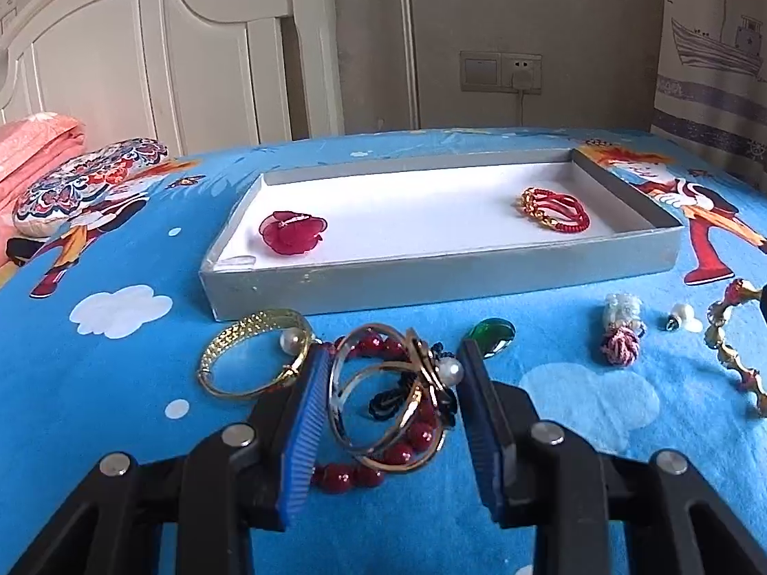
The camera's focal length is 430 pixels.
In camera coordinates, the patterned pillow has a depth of 621 mm.
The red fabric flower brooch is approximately 31 mm in width.
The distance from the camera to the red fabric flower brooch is 277 mm.
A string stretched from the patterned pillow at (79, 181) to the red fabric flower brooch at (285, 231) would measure 625 mm.
